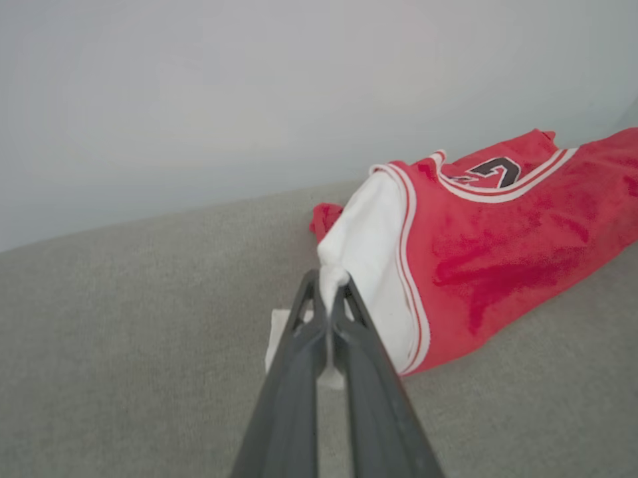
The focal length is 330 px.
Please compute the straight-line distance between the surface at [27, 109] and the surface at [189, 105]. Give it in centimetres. about 14.6 cm
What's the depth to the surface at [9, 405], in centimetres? about 22.3 cm
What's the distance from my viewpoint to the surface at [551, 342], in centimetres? about 21.9 cm
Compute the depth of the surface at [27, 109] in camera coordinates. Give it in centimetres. about 30.1 cm
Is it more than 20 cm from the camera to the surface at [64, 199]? yes
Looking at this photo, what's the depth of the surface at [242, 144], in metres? about 0.384 m
